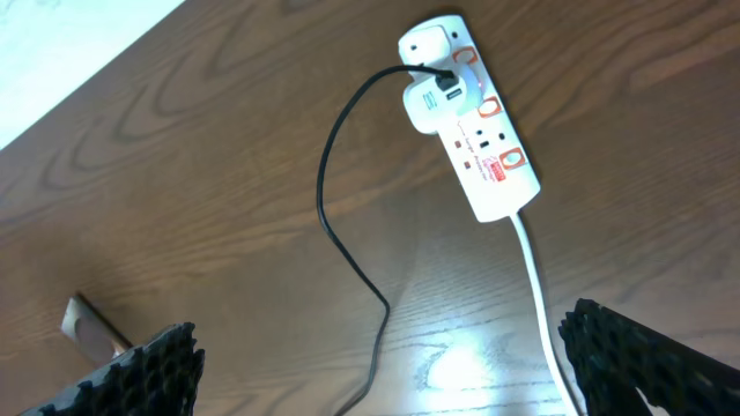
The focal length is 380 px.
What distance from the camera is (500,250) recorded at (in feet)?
1.269

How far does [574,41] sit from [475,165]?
148 mm

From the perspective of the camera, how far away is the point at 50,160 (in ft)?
2.025

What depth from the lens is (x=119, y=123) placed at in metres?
0.557

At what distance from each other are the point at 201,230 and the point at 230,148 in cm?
12.4

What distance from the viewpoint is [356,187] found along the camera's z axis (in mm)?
436

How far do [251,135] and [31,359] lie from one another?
62.9cm

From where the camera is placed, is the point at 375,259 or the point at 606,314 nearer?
the point at 606,314

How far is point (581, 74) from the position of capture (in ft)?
1.155

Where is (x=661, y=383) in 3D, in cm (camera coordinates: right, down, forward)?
(5.0, 3.0, 6.3)

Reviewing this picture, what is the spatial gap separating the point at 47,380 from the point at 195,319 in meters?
0.385

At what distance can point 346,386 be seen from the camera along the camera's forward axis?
1.516 feet

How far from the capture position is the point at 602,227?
0.354 meters

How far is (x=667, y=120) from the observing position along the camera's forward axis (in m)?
0.329

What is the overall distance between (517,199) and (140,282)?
0.548 meters

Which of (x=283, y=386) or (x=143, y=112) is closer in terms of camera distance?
(x=283, y=386)

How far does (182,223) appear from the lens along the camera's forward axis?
1.742ft

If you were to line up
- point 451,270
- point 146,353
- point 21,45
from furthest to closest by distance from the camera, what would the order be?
point 21,45 → point 451,270 → point 146,353

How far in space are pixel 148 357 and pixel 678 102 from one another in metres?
0.422

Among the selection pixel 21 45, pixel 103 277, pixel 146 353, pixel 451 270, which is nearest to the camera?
pixel 146 353

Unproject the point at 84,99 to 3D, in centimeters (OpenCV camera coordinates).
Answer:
(-43.8, -16.5, 57.8)

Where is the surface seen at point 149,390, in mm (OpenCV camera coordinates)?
(-44, 37, 75)
